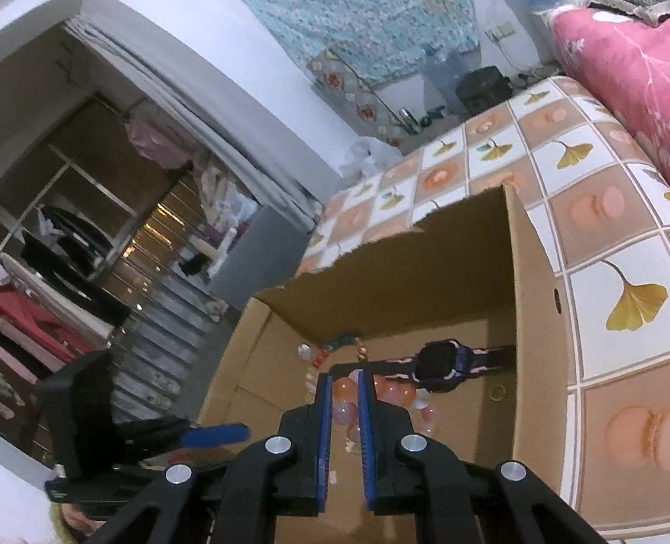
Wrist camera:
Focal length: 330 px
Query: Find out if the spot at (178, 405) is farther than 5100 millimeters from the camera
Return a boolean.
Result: false
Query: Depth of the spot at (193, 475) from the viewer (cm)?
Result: 6 centimeters
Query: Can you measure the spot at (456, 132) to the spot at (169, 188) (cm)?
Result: 272 centimeters
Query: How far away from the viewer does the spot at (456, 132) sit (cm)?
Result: 53 centimeters
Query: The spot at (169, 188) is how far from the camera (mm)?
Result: 2581 millimeters
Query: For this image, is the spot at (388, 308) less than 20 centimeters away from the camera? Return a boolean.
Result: false
